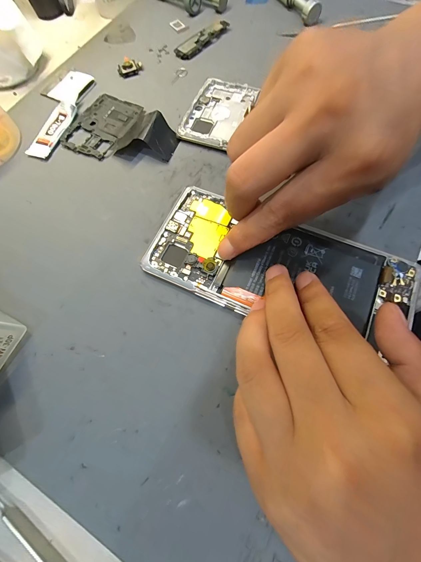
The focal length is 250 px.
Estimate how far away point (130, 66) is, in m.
0.232
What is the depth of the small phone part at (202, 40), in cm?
24.9
